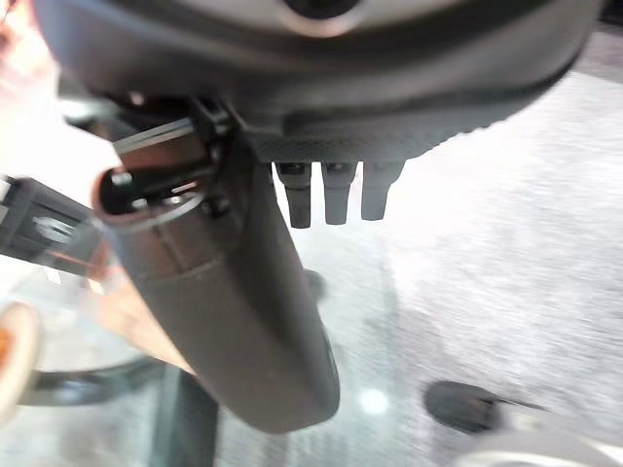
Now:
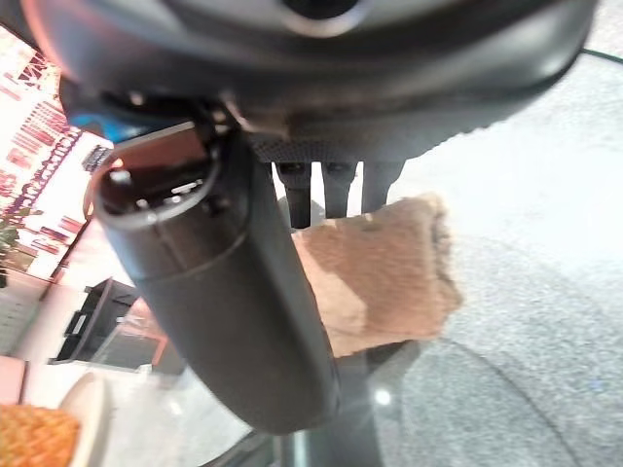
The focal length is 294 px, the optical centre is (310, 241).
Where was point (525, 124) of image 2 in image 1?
[428, 184]
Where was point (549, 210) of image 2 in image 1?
[406, 262]
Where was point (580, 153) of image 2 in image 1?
[445, 228]
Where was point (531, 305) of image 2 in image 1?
[366, 322]
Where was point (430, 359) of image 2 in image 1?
hidden
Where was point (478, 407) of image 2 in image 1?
hidden
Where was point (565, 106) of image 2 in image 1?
[457, 184]
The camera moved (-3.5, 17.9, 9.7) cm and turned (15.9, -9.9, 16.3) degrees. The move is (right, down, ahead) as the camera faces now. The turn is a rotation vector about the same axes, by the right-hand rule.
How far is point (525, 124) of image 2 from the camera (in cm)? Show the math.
In image 1: (428, 184)
Lens distortion: small
Corrected for the turn = (428, 184) rotated by (-15.9, 9.9, -16.3) degrees = (476, 224)
Disparity in y = 224 − 124 = 100 px
Pixels from centre = 224 − 241 = -17 px
Depth = (focal length × move down − pixels from centre × move ahead) ÷ disparity = (294 × 17.9 − (-17) × 9.7) ÷ 100 = (5262.6 − (-164.9)) ÷ 100 = 5427.5 ÷ 100 = 54.3 cm
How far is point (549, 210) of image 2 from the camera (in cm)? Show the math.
In image 1: (406, 262)
Lens distortion: small
Corrected for the turn = (406, 262) rotated by (-15.9, 9.9, -16.3) degrees = (487, 312)
Disparity in y = 312 − 210 = 102 px
Pixels from centre = 312 − 241 = 71 px
Depth = (focal length × move down − pixels from centre × move ahead) ÷ disparity = (294 × 17.9 − 71 × 9.7) ÷ 102 = (5262.6 − 688.7) ÷ 102 = 4573.9 ÷ 102 = 44.8 cm
